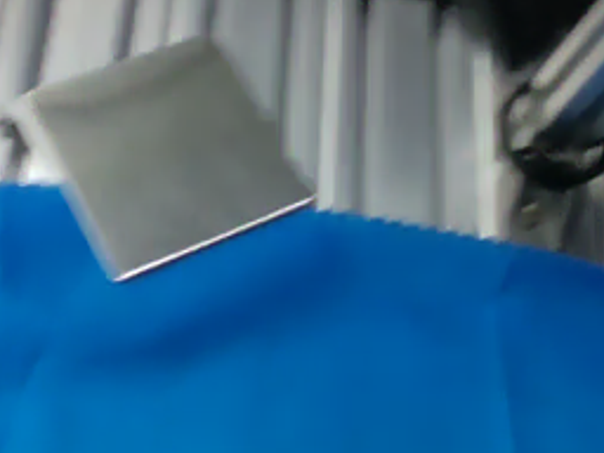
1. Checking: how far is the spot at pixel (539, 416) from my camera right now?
47.3 centimetres
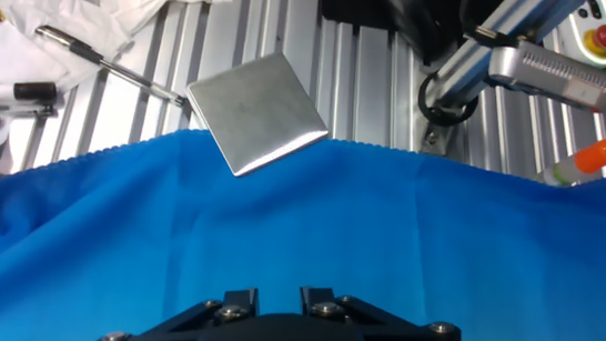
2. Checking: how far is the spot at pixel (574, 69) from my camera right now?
32.4 centimetres
